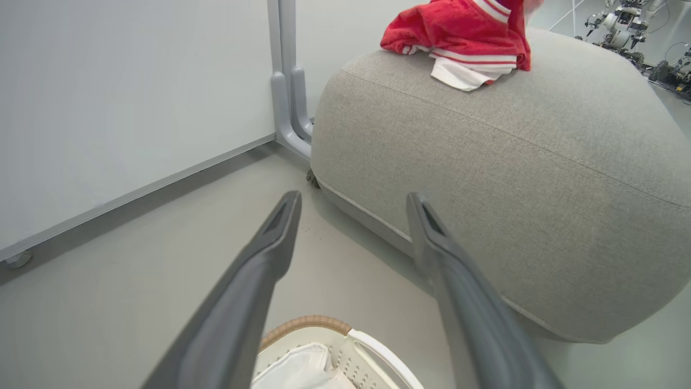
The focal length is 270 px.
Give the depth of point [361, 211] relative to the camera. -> about 492 millimeters
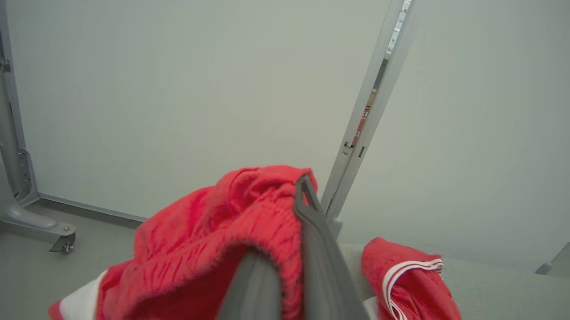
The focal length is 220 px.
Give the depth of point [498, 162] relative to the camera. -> about 668 millimeters
